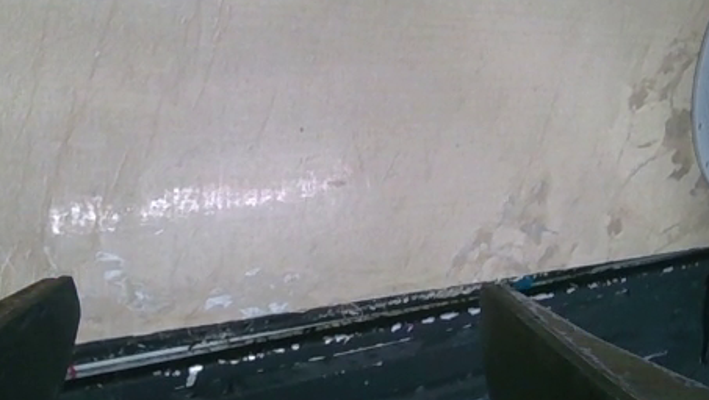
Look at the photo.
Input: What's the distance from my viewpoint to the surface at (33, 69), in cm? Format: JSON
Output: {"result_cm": 24.2}
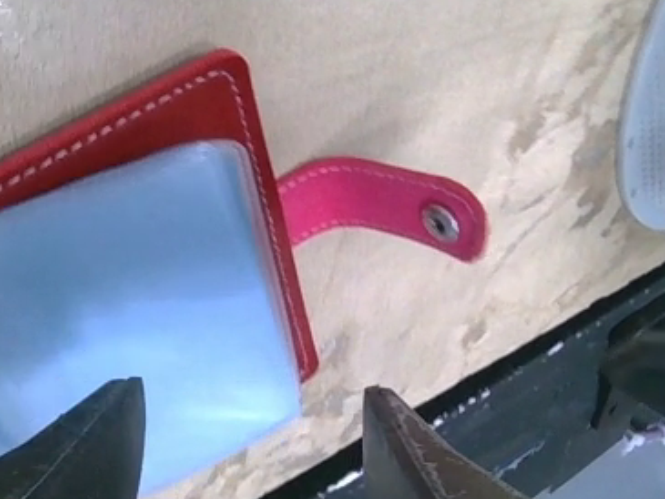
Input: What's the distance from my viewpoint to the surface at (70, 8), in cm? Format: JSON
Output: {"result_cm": 12.9}
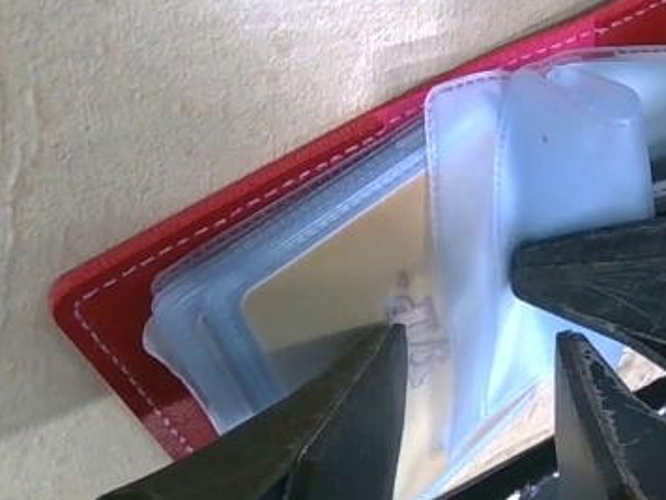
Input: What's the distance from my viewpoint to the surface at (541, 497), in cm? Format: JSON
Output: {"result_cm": 25.0}
